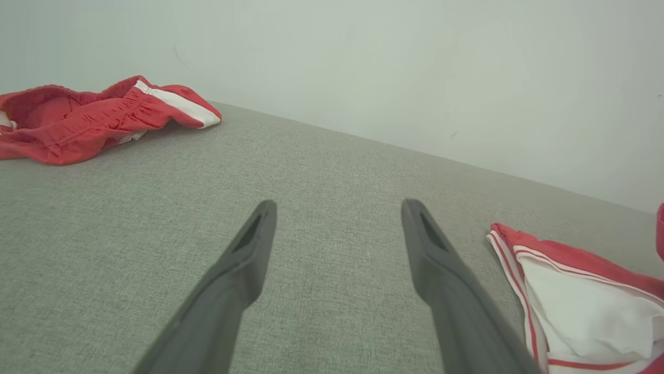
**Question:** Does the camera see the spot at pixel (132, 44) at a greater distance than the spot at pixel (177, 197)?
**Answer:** yes

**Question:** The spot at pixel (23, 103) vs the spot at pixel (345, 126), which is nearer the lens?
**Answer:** spot at pixel (23, 103)

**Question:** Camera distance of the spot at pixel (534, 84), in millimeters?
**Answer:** 609

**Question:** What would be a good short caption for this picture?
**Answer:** Red and white clothes on grey fabric

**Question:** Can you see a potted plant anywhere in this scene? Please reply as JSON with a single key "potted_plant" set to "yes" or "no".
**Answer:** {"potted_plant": "no"}

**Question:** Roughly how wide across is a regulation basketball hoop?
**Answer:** A regulation basketball hoop is about 46 centimetres (18 inches) across on the inside.

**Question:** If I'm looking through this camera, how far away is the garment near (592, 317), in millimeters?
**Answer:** 221

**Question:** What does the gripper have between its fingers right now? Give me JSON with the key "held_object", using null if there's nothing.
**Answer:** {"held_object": null}

